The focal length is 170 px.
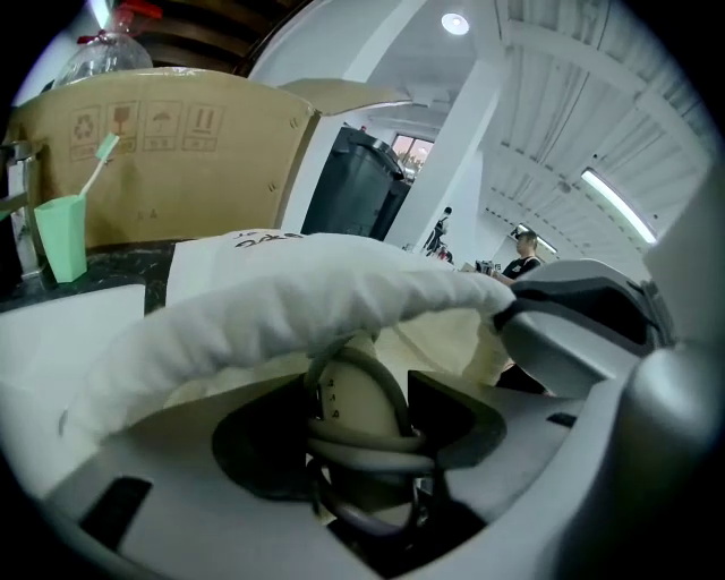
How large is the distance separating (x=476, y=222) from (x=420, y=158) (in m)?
2.605

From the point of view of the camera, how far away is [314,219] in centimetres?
82.0

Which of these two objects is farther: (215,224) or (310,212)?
(310,212)

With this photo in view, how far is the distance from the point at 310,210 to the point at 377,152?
1.436ft

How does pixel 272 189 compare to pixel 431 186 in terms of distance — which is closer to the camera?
pixel 272 189

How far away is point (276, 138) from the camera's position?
21.3 cm

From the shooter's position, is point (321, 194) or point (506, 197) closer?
point (321, 194)

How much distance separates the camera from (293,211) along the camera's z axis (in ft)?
1.898

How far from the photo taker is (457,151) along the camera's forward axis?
86.6 centimetres

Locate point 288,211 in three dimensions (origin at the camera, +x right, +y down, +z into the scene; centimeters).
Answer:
(-26.0, -28.5, 56.4)

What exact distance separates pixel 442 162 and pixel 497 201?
12.910 feet

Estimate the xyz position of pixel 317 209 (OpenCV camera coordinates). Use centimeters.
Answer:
(-21.1, -40.4, 79.7)

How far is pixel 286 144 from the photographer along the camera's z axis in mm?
231

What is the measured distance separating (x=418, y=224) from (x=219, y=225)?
114.1cm

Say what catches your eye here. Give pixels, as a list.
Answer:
- cream plastic hair dryer (354, 390)

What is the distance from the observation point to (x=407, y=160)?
458.1 cm

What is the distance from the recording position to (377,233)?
1.337 meters

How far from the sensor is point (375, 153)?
2.309 feet
